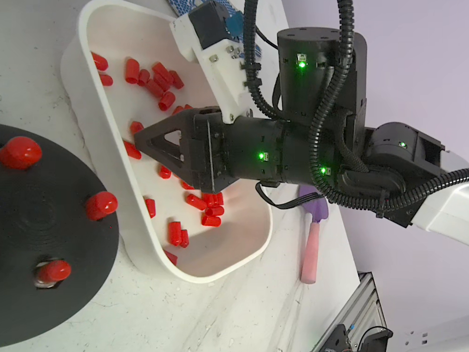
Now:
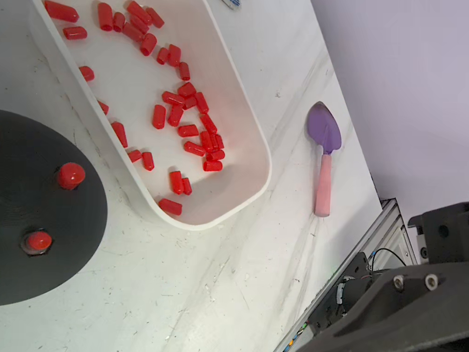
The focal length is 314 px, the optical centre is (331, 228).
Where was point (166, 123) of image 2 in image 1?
[171, 174]
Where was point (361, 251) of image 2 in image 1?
[341, 323]
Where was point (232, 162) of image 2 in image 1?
[230, 220]
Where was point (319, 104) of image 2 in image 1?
hidden
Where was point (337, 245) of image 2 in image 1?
[317, 318]
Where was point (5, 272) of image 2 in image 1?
[6, 305]
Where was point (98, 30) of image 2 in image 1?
[123, 81]
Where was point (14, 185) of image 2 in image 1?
[42, 207]
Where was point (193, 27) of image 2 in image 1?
[212, 92]
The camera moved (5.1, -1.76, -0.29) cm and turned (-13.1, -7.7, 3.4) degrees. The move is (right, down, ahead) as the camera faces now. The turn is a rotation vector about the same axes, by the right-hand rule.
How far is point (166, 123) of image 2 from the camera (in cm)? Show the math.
Match in image 1: (171, 174)
Lens distortion: small, but non-square pixels can throw off triangulation
Depth ≈ 35.9 cm
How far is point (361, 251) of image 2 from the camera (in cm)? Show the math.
Match in image 1: (341, 323)
Lens distortion: small, but non-square pixels can throw off triangulation
Depth ≈ 65.6 cm
